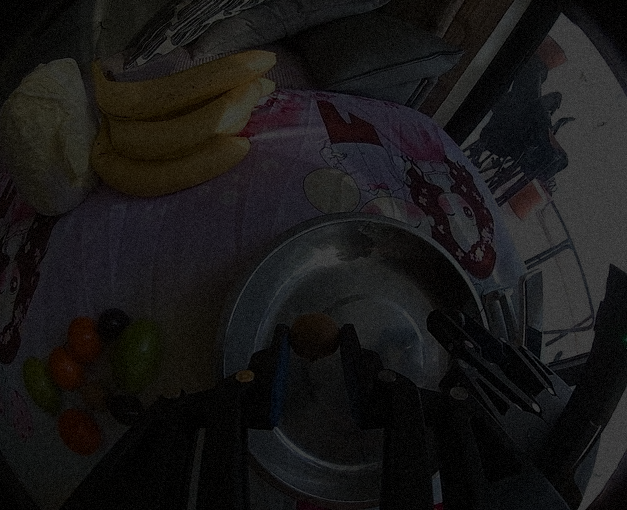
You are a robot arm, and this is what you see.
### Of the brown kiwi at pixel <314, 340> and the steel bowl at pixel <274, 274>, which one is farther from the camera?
The steel bowl

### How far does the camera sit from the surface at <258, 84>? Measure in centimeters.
19.2cm

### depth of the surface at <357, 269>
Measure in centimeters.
20.8cm

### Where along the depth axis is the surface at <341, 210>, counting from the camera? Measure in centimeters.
22.0cm

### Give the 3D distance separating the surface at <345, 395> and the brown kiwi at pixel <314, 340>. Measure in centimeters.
9.0cm

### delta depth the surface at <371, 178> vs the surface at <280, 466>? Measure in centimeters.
13.6cm

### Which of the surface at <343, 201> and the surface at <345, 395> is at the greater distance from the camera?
The surface at <343, 201>

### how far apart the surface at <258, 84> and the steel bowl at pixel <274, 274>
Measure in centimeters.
20.2cm

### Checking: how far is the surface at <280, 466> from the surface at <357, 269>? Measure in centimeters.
16.8cm

